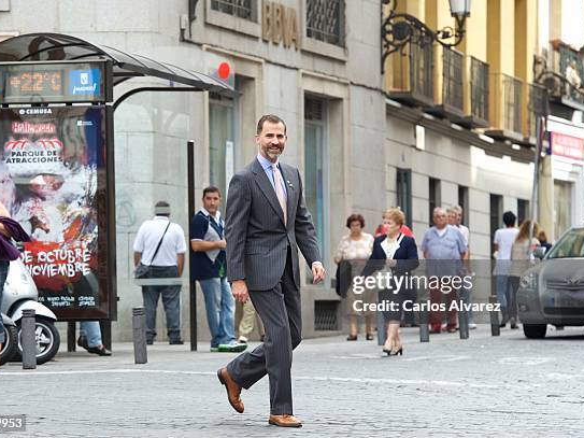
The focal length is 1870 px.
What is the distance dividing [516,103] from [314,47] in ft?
40.0

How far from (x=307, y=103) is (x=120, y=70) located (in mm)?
8462

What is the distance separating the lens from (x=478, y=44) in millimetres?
37054

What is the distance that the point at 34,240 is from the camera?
18.8 meters

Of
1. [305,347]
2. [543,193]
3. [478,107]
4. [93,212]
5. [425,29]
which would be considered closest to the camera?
[93,212]

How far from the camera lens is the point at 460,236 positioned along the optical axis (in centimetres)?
2609

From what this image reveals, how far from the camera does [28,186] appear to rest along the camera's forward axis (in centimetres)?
1867

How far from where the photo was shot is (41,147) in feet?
60.9

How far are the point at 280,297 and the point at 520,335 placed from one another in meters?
13.8

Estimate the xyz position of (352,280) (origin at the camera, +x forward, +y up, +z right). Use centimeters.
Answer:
(2376, -78, 77)

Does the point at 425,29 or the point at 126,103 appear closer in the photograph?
the point at 126,103

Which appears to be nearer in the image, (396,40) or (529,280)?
(529,280)

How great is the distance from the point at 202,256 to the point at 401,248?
2120 mm

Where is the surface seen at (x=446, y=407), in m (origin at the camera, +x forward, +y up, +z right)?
(12.24, -1.23, 1.01)

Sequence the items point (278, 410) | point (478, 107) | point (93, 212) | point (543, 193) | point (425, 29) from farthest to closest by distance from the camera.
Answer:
point (543, 193)
point (478, 107)
point (425, 29)
point (93, 212)
point (278, 410)

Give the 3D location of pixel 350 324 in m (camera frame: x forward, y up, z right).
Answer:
(24.25, -1.37, 0.75)

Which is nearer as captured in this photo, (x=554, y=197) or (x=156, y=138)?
(x=156, y=138)

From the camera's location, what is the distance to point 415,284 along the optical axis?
21.4m

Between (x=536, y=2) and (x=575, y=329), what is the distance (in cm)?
1716

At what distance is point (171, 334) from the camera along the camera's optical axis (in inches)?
870

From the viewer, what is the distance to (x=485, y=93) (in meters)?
36.7

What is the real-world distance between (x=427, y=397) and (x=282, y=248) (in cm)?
246

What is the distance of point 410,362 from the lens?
1746cm
